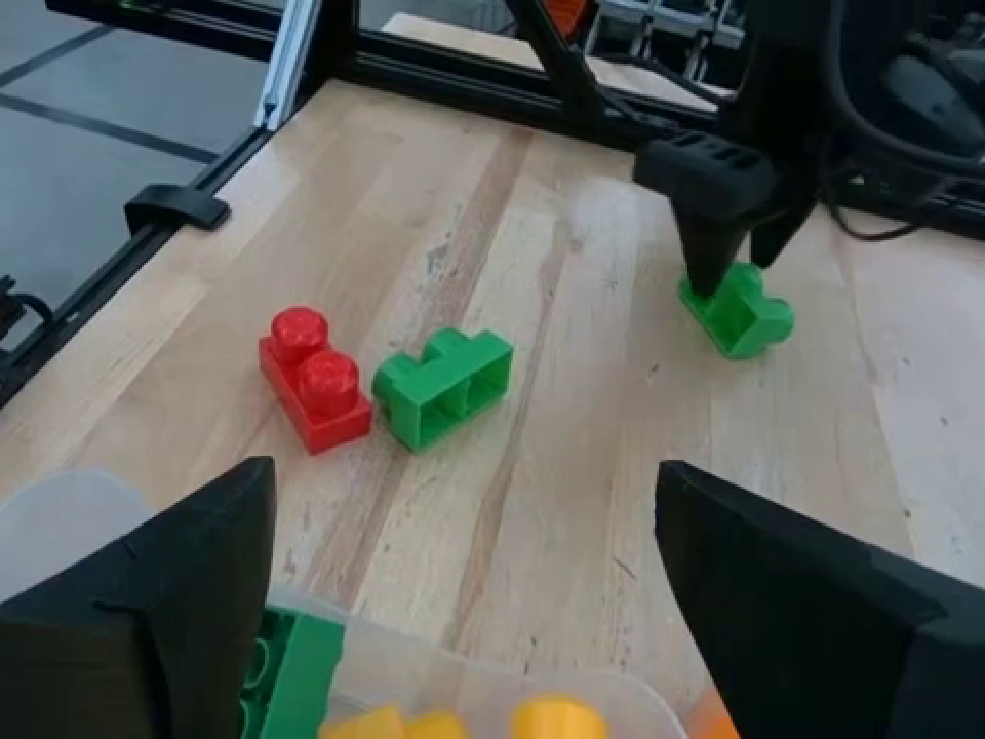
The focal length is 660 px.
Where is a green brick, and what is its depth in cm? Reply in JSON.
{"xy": [434, 391], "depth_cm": 29.3}
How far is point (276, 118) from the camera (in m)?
0.499
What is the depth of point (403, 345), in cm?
35.7
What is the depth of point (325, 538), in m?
0.275
